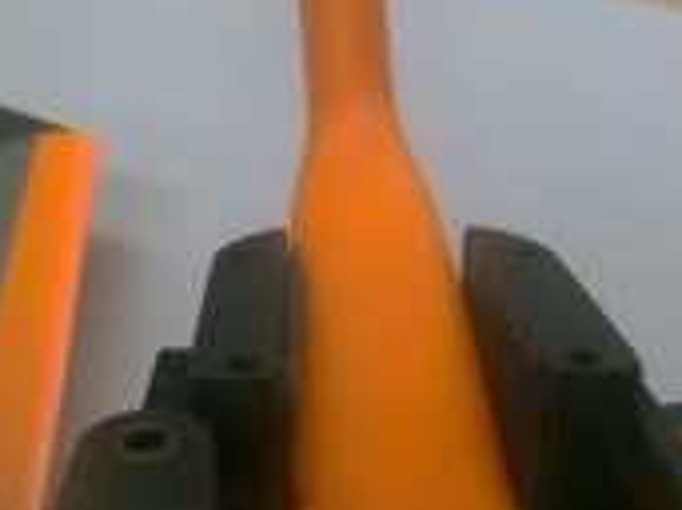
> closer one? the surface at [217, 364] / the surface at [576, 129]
The surface at [217, 364] and the surface at [576, 129] differ in depth, and the closer of them is the surface at [217, 364].
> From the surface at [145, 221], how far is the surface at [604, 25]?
The distance from the surface at [145, 221] to the surface at [604, 25] is 19.8 cm.
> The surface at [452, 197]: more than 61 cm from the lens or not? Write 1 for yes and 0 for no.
0
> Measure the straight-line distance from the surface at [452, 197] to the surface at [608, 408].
The segment joining the surface at [452, 197] and the surface at [608, 408] has a length of 19.3 cm.
